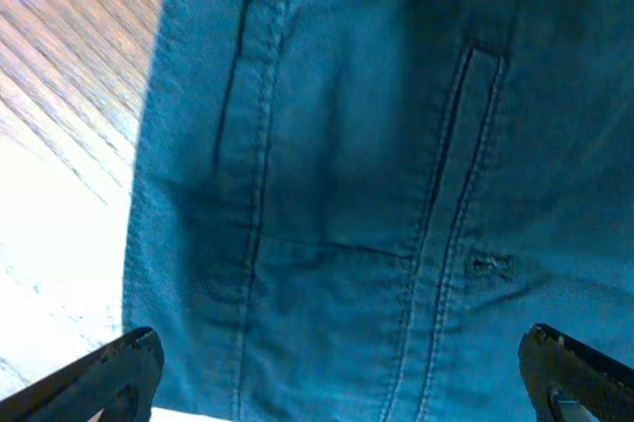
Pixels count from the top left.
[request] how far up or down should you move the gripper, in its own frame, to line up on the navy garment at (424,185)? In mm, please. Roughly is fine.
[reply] 15 mm up
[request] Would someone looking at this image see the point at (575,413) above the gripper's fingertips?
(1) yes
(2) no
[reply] (2) no
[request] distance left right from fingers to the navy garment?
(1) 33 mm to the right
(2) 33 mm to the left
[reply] (1) 33 mm to the right
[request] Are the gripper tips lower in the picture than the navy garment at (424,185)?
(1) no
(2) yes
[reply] (2) yes
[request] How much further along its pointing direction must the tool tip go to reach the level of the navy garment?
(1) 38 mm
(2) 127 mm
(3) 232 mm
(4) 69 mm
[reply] (4) 69 mm
